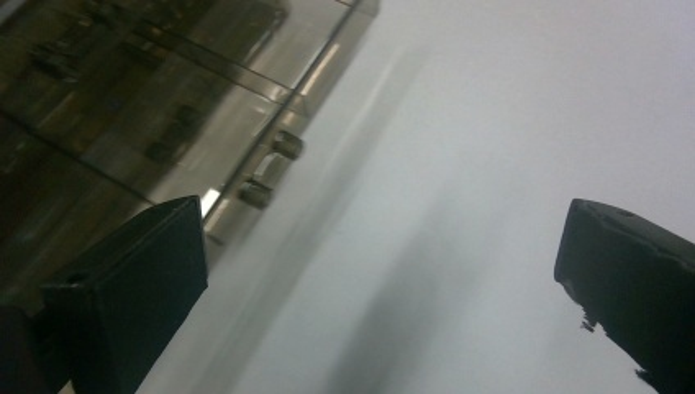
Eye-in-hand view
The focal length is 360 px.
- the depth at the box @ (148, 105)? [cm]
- The depth of the box @ (148, 105) is 17.2 cm.
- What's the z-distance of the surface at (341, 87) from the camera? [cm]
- From the viewpoint of this photo, the surface at (341, 87) is 21.9 cm away.
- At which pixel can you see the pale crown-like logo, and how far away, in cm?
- There isn't a pale crown-like logo in this view.
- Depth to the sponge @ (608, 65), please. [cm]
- There isn't a sponge in this view.
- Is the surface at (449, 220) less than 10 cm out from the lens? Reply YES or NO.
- NO
